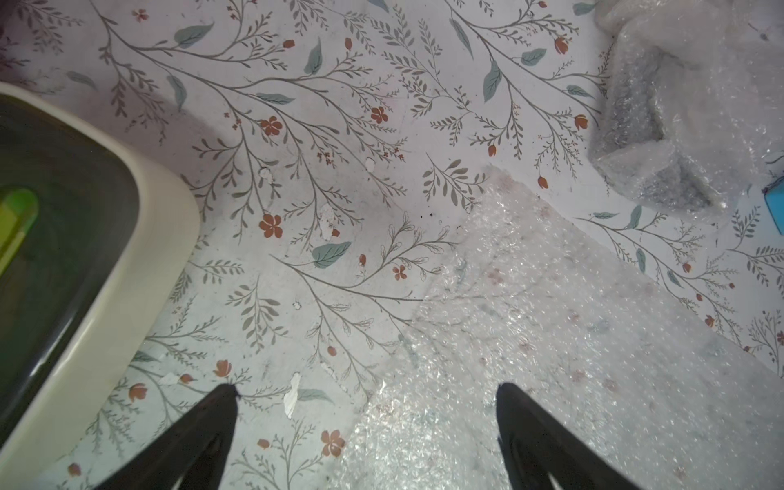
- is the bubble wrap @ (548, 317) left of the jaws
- no
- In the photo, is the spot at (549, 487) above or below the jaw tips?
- below
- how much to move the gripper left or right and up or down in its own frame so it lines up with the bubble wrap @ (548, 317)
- right 0.148 meters, down 0.075 meters
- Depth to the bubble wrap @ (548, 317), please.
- 0.238 meters
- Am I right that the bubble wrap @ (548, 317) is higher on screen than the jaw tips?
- yes
